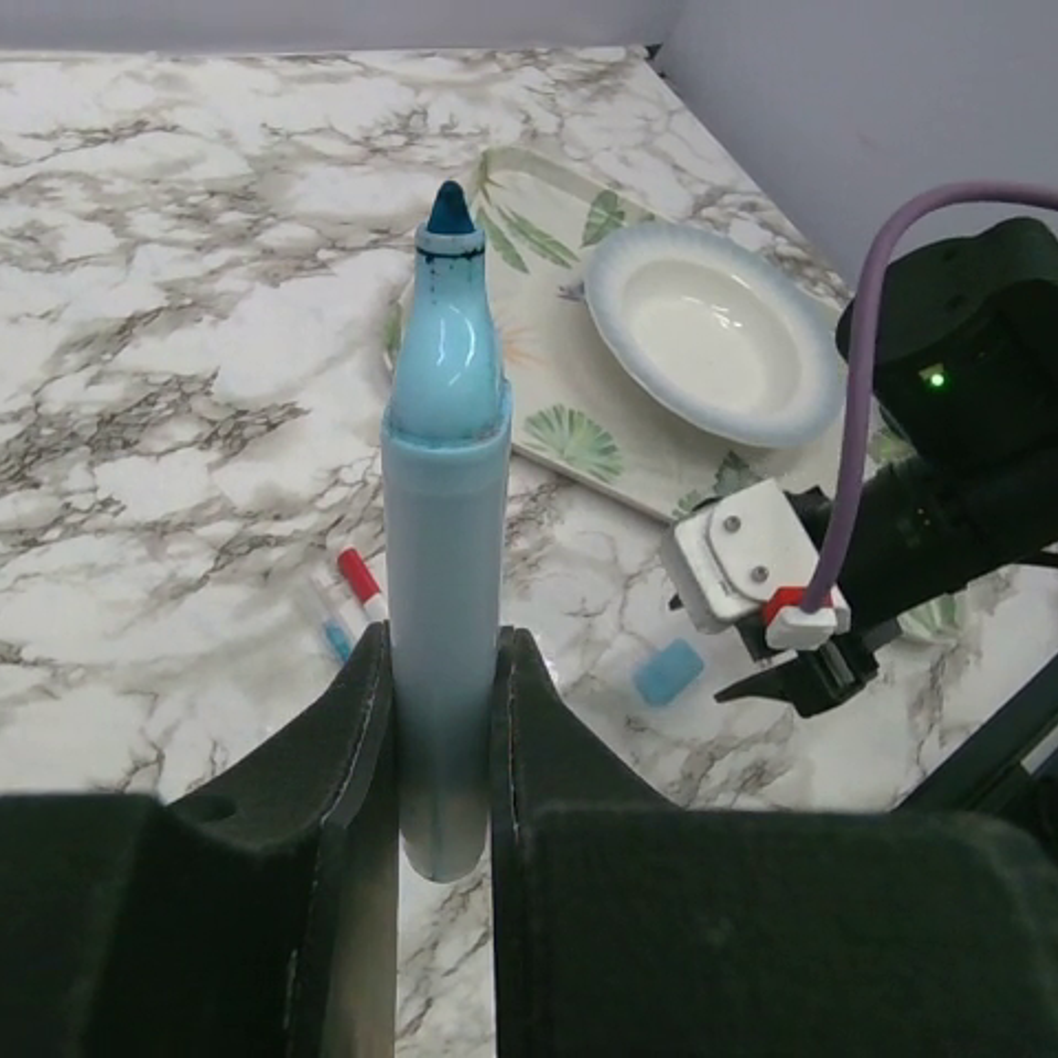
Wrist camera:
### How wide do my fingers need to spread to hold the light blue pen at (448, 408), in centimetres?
1.3 centimetres

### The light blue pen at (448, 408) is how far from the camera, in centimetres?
9.0 centimetres

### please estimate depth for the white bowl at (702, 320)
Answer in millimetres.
658 millimetres

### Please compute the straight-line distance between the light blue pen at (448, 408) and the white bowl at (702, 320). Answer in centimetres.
61.1 centimetres

